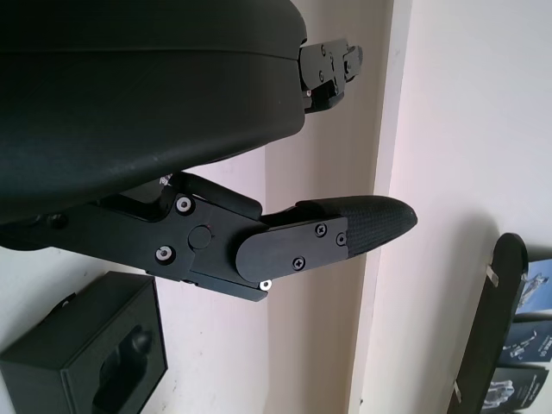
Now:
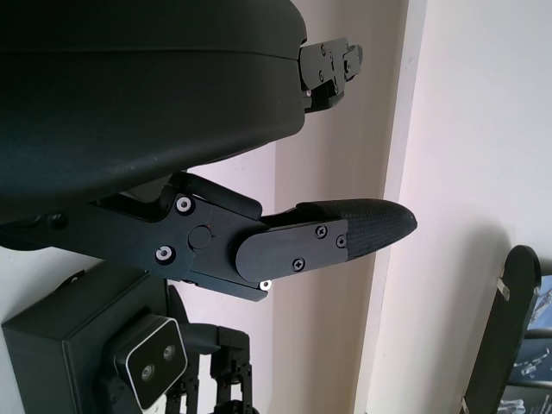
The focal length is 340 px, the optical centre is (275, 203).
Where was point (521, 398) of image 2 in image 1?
[510, 378]
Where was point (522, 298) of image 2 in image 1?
[510, 284]
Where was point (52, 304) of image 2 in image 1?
[47, 330]
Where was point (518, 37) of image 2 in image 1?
[504, 28]
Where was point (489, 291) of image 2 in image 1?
[479, 278]
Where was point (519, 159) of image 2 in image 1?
[506, 149]
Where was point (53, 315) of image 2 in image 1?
[48, 343]
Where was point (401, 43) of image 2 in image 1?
[388, 37]
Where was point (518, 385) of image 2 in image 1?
[507, 366]
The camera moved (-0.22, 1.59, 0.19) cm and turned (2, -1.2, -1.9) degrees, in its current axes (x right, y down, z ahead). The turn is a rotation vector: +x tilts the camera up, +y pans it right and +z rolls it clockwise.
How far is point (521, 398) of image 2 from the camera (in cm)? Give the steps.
Match in image 1: (510, 378)
Lens distortion: small
Corrected for the turn = (510, 378) rotated by (-2, 1.2, 1.9) degrees = (519, 404)
Disparity in y = 404 - 398 = 6 px, too small to triangulate
Depth by eye ≈ 69.1 cm
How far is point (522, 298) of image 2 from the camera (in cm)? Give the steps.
Match in image 1: (510, 284)
Lens distortion: small
Corrected for the turn = (510, 284) rotated by (-2, 1.2, 1.9) degrees = (520, 306)
Disparity in y = 306 - 298 = 8 px, too small to triangulate
Depth by eye ≈ 60.0 cm
